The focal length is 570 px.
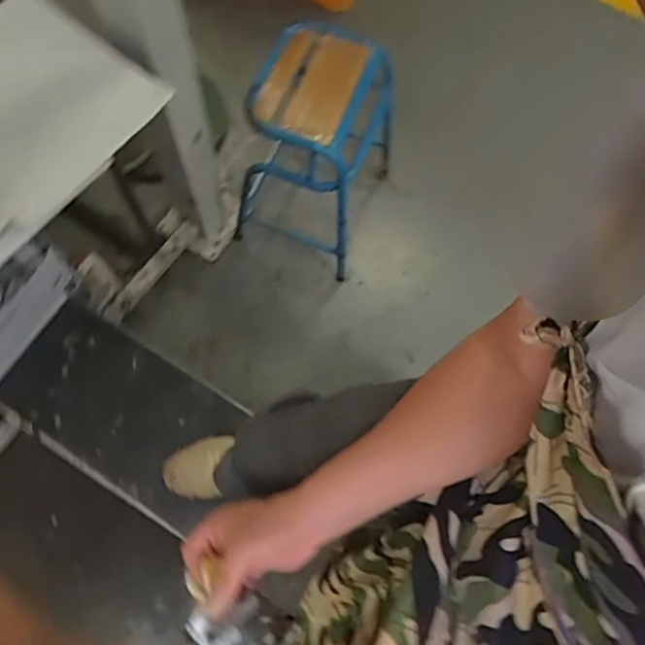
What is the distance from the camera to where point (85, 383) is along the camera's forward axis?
43.18 inches

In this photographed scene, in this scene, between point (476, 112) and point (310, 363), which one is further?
point (476, 112)

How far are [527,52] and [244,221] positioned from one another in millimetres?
1062

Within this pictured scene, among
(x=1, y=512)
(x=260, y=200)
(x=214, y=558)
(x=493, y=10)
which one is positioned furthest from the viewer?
(x=493, y=10)

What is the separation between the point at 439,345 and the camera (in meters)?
1.703

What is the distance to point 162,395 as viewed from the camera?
3.616ft

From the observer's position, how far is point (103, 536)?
1.267m

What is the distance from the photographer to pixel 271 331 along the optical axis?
1.468 meters

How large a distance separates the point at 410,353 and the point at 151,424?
831mm

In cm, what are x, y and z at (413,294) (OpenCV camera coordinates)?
(26.1, -7.9, 163.8)

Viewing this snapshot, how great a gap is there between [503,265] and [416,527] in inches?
52.98

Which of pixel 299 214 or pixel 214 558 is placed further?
pixel 299 214

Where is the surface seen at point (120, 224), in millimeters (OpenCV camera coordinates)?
(-540, -262, 1530)

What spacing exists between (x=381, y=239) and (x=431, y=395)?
44.67 inches

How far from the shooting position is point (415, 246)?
5.379ft

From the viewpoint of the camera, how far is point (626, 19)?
5.764ft

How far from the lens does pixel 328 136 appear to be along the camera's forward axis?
1.125 metres

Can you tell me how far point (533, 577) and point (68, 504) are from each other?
112.7 cm

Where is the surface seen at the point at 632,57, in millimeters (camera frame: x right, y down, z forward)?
(953, -813, 1753)

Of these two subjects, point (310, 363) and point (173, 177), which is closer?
point (173, 177)

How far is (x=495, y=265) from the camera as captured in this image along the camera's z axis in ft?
5.753

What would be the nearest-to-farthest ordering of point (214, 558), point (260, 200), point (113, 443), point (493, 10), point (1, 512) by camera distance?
1. point (214, 558)
2. point (113, 443)
3. point (1, 512)
4. point (260, 200)
5. point (493, 10)

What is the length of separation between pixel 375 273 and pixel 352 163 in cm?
39.8
